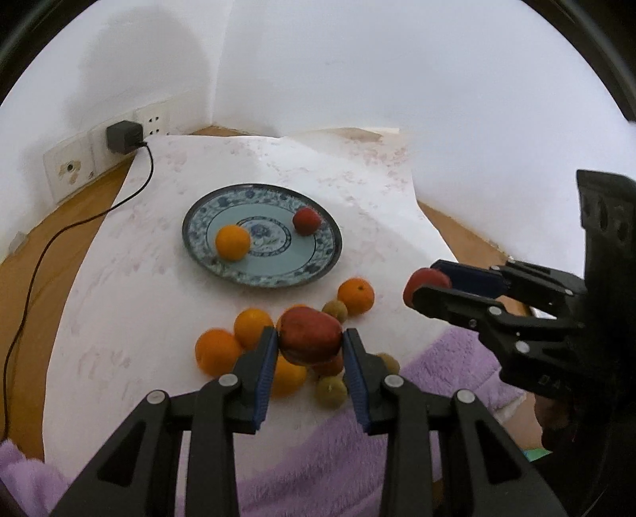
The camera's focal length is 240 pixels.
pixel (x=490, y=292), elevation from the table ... 11.0 centimeters
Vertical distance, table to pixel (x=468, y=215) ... 2.9 centimeters
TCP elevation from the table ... 6.7 centimeters
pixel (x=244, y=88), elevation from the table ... 11.2 centimeters
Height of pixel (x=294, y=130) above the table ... 3.7 centimeters
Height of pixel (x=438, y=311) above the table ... 10.0 centimeters
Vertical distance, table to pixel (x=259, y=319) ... 2.9 centimeters
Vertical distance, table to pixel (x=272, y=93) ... 11.1 centimeters
